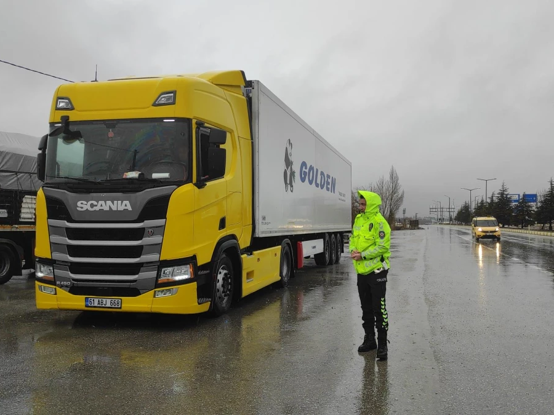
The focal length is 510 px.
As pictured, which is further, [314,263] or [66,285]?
[314,263]

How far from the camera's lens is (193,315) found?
771 centimetres

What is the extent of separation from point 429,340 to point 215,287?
2.96 m

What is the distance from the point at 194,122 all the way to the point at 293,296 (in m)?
4.28

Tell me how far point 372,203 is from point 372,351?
64.2 inches

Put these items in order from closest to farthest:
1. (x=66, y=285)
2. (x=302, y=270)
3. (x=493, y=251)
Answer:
(x=66, y=285)
(x=302, y=270)
(x=493, y=251)

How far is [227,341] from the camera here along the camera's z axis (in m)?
6.11

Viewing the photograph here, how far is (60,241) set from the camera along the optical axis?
6.55 metres

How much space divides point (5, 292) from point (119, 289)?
5.33 metres

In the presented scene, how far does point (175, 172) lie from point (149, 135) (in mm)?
639

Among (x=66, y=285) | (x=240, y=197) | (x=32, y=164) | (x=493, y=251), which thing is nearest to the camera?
(x=66, y=285)

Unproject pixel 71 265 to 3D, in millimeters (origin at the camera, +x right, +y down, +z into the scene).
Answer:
(-2621, 739, 6535)

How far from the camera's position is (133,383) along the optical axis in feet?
15.1

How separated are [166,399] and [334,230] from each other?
1219cm

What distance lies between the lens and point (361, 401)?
4.10 m

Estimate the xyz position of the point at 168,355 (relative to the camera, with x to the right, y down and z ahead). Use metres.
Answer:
(-1.17, 1.60, 5.51)

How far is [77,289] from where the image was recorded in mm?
6585

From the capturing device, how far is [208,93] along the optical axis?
23.8 feet

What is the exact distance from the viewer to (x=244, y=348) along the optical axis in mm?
5759

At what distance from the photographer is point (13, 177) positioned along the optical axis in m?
11.8

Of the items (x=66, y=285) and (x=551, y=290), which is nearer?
(x=66, y=285)

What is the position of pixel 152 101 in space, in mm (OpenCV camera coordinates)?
(-1657, -1408, 6792)
